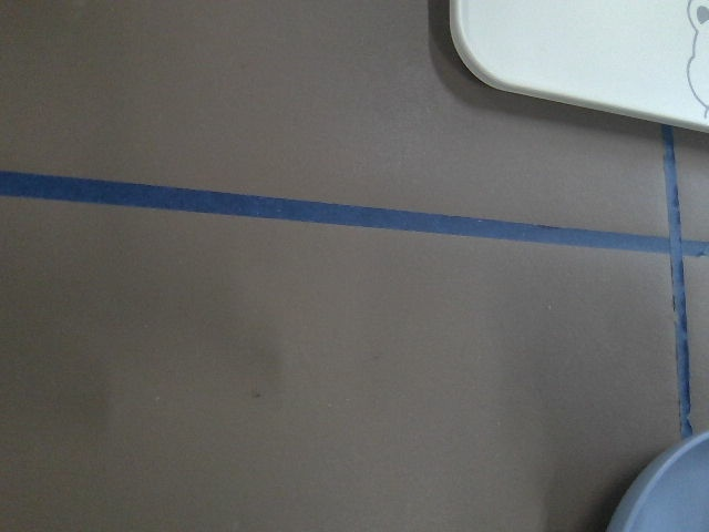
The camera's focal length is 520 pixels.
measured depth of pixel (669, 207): 32 cm.
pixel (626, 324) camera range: 30 cm.
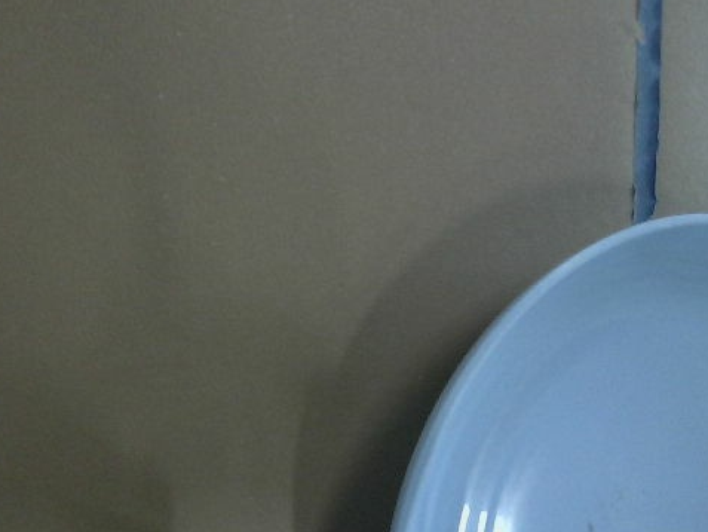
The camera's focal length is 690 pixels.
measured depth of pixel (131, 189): 16 cm.
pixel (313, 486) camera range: 18 cm.
